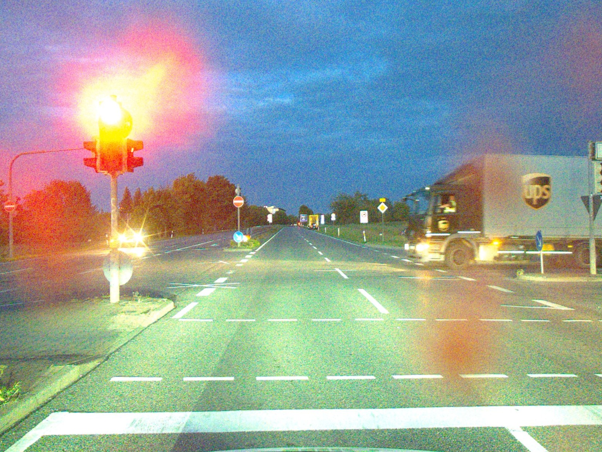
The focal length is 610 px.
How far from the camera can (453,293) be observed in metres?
13.9

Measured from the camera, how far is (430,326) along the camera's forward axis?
9233 millimetres

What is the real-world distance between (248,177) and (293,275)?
676 inches

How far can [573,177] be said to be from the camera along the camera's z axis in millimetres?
22190

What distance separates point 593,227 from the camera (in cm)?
1789

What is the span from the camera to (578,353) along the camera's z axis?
7425 millimetres

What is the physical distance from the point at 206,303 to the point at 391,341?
4968 millimetres

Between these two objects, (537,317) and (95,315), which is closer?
(95,315)

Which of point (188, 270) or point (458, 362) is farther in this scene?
point (188, 270)

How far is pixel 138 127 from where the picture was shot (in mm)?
10898

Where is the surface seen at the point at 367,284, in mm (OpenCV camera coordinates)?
(1699, 1444, 15628)

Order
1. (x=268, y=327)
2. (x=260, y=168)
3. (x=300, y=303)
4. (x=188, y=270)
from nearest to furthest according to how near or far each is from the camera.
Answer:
1. (x=268, y=327)
2. (x=300, y=303)
3. (x=188, y=270)
4. (x=260, y=168)

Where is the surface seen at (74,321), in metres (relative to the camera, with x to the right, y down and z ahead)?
(-3.42, 1.38, 9.17)

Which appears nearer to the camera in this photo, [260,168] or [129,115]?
[129,115]

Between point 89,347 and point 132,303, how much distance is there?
3.29 meters

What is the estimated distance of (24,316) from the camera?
9437 mm

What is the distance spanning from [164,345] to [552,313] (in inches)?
275

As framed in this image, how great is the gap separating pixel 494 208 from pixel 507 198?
0.60 metres

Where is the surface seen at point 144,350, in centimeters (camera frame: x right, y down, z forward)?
(-191, 144, 740)

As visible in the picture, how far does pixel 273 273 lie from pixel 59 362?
1301 centimetres

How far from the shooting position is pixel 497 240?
22.8 metres

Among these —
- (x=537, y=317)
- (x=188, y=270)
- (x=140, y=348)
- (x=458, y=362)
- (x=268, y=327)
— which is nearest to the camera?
(x=458, y=362)

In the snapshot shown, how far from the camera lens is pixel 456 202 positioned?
22237mm
